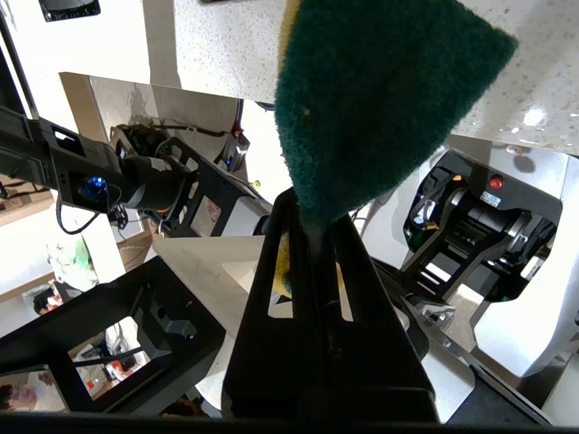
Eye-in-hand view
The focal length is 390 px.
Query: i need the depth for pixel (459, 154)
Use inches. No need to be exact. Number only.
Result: 37
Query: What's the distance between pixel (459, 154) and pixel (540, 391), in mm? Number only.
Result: 662
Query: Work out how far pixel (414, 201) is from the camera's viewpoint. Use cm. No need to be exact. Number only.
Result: 106
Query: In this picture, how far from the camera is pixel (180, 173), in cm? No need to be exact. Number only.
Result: 61
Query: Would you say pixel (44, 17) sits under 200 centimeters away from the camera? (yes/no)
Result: Yes
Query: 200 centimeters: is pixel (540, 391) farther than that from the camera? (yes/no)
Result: No
